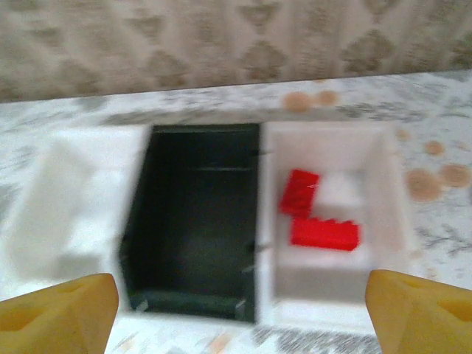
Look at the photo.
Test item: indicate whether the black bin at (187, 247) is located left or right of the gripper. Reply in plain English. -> From what I can see, left.
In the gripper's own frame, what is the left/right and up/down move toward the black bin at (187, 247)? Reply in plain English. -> Move the gripper 54mm left and 129mm down.
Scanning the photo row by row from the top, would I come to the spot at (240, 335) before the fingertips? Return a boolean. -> False.
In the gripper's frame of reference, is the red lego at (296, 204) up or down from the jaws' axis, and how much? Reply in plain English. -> Move the gripper 80mm down.
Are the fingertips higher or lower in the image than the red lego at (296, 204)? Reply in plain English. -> In the image, the fingertips appear lower than the red lego at (296, 204).
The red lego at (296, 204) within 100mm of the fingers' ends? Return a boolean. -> false
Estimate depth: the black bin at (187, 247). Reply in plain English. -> 311mm or so.
